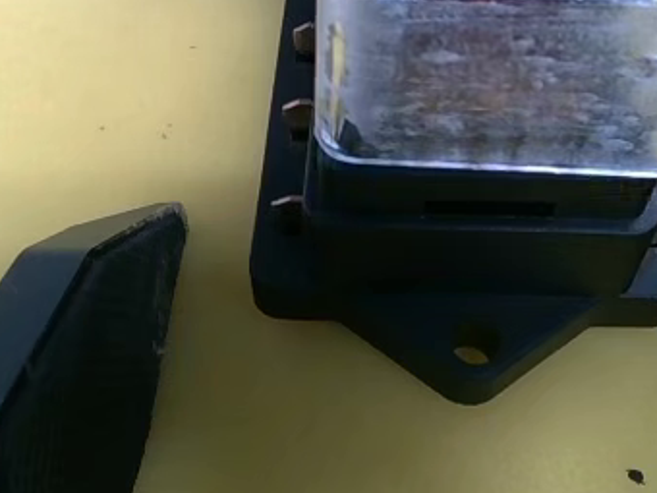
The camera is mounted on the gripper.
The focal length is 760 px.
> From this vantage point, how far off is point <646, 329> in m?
0.092 meters.
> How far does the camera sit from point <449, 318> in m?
0.088 meters.
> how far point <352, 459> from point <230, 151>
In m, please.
0.047 meters.
